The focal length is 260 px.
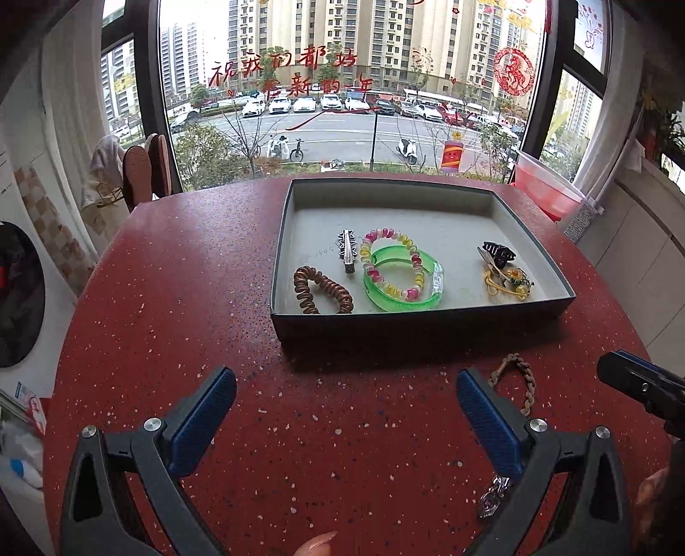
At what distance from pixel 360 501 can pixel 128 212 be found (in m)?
1.032

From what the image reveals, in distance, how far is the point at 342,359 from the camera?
19.1 centimetres

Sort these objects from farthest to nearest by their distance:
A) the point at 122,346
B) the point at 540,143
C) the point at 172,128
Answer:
the point at 540,143 > the point at 172,128 > the point at 122,346

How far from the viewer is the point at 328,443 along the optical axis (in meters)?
0.148

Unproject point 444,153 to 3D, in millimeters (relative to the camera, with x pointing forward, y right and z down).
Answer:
(1036, 458, -643)

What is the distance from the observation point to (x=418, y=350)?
19.8cm

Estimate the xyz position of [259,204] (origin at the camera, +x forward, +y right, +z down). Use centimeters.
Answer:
(33.4, -11.8, -12.1)

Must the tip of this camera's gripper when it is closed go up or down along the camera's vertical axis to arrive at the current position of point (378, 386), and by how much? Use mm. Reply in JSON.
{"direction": "down", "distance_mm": 31}

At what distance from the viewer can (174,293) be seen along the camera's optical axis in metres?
0.223

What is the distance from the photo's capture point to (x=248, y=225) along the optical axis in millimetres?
300

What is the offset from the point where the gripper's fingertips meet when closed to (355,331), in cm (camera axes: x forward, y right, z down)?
(5.6, 0.8, -0.7)

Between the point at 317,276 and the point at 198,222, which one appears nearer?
the point at 317,276

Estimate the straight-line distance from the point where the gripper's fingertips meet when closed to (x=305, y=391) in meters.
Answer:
0.060

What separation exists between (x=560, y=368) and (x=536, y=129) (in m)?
1.317

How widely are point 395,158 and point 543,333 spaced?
105.6cm

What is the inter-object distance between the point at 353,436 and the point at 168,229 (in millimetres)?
335

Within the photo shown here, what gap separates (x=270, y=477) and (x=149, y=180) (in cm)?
91.2

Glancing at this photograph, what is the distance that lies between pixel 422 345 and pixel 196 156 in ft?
3.984

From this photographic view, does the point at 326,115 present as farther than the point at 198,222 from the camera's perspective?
Yes

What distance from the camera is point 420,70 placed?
0.743 meters

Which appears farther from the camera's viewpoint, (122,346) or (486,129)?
(486,129)

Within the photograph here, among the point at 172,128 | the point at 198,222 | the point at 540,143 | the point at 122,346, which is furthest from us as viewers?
the point at 540,143

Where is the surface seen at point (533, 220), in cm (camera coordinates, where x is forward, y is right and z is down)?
(36.6, 33.1, -12.6)

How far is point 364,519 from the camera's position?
115 mm

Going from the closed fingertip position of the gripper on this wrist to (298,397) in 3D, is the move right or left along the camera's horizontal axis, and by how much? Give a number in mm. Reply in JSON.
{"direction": "left", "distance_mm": 32}

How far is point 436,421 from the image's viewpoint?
0.522ft

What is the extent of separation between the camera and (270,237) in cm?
28.4
